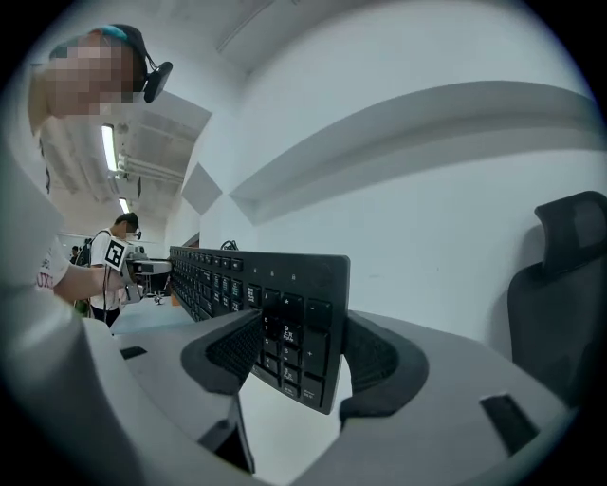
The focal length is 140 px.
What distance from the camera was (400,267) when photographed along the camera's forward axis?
36.1cm

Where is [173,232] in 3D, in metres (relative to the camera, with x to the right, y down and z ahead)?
(-2.413, -0.158, 2.124)

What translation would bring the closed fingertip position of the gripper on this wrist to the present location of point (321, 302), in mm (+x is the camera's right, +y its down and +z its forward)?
(20, -11, -14)

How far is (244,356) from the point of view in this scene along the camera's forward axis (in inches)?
3.14

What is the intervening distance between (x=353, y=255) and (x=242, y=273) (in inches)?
15.58

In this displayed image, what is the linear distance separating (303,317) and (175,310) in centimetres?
148.8

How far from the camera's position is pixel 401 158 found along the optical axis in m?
0.371

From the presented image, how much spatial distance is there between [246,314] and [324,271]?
0.216 ft

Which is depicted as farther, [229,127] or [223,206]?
[229,127]

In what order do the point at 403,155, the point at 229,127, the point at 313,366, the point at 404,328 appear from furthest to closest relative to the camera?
the point at 229,127, the point at 403,155, the point at 313,366, the point at 404,328

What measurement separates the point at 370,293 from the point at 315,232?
290 millimetres

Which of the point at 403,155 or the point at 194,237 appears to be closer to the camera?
the point at 403,155

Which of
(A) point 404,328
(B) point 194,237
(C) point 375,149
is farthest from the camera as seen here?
(B) point 194,237

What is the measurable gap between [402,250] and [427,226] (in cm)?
9.8

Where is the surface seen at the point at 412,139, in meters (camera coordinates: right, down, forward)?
(0.360, -0.335, 0.346)

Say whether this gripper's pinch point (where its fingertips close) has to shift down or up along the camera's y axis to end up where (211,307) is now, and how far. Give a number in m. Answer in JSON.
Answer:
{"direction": "down", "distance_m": 0.023}

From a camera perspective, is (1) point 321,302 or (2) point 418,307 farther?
(2) point 418,307

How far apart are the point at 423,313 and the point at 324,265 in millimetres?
424

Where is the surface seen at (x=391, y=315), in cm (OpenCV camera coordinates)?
(25.9, 22.1, 35.5)

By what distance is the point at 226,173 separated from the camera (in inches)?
26.84

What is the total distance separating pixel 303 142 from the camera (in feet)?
1.361

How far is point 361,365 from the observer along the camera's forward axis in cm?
6.9

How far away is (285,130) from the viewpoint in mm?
451

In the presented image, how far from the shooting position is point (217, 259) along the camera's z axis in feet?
0.442

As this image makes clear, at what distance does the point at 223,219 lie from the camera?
64.6 centimetres

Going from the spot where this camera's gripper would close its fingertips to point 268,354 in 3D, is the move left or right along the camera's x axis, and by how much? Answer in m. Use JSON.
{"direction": "left", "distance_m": 0.022}

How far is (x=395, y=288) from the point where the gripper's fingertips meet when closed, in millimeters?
384
